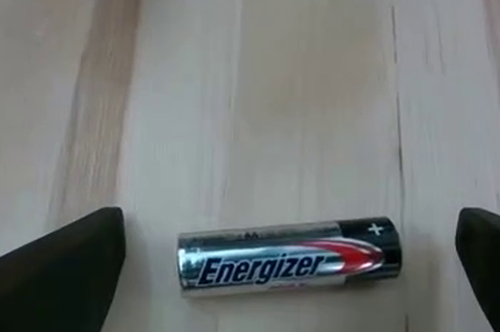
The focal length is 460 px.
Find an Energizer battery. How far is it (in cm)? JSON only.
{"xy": [345, 251], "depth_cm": 10.3}
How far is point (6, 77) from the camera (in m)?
0.126
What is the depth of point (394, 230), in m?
0.105
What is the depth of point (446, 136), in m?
0.130
